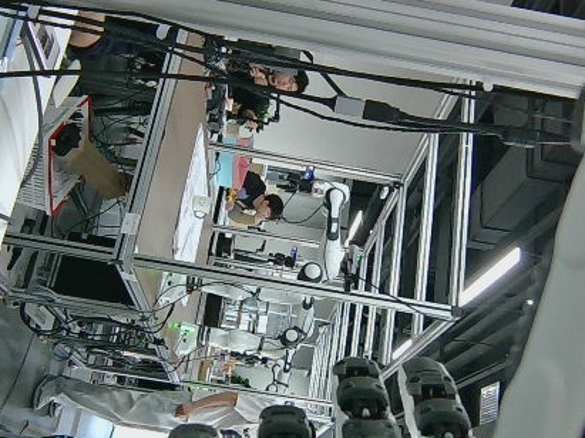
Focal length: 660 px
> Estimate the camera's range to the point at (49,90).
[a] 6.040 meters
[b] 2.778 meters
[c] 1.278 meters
c
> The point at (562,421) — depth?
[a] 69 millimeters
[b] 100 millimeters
a
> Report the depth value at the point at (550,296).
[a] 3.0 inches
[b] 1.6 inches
a
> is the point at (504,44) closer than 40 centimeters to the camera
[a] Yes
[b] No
b
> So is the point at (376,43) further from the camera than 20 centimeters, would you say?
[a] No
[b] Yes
b
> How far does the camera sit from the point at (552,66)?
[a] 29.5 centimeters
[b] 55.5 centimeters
b
